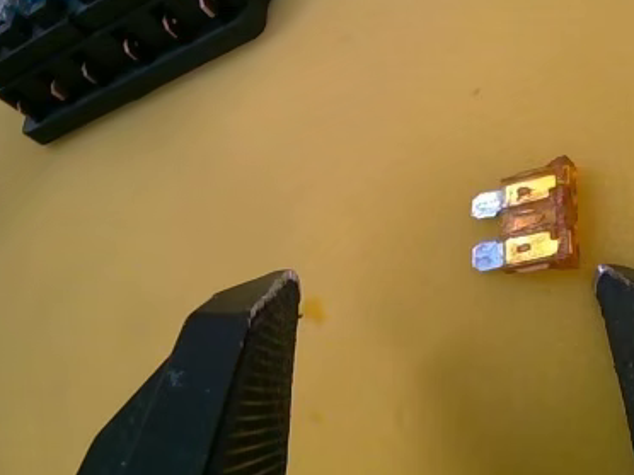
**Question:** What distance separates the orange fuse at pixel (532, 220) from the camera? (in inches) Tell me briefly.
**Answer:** About 4.2 inches from the camera.

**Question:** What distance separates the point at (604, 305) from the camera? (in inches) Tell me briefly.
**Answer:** About 3.7 inches from the camera.

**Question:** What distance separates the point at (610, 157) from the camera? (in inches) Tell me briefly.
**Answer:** About 4.2 inches from the camera.

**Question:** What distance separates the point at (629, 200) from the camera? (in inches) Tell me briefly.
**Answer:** About 4.0 inches from the camera.

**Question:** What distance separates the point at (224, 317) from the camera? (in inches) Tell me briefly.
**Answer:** About 3.1 inches from the camera.

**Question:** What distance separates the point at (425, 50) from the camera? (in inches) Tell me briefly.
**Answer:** About 5.6 inches from the camera.

